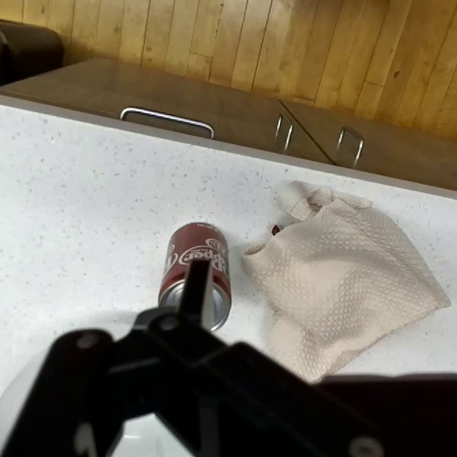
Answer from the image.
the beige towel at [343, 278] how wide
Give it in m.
Approximately 0.134 m.
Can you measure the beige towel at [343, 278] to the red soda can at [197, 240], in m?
Just about 0.139 m.
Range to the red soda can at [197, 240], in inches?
Depth: 15.7 in.
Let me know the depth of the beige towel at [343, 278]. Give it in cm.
Close to 42.6 cm.
